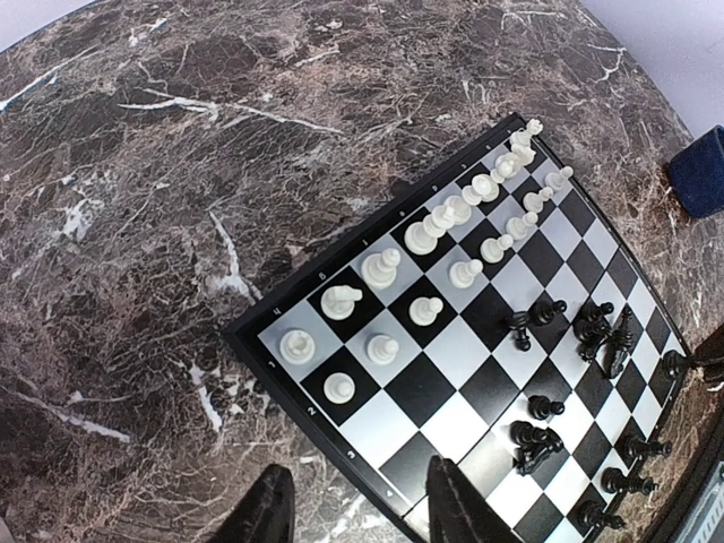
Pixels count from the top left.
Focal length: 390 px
From the lens, pixel [540, 67] is about 34.1 centimetres away.
The actual distance between pixel [540, 67] and pixel [279, 183] is close to 31.2 centimetres.
The estimated depth of pixel [279, 183] from the camera is 24.3 centimetres.
Of pixel [395, 78] and pixel [451, 338], the one nearer the lens is pixel [451, 338].
The range from the camera to pixel [255, 477] is 19.1 centimetres.
Pixel [356, 318] sits 21.1 centimetres from the camera.
Pixel [18, 232] sits 19.7 centimetres from the camera.
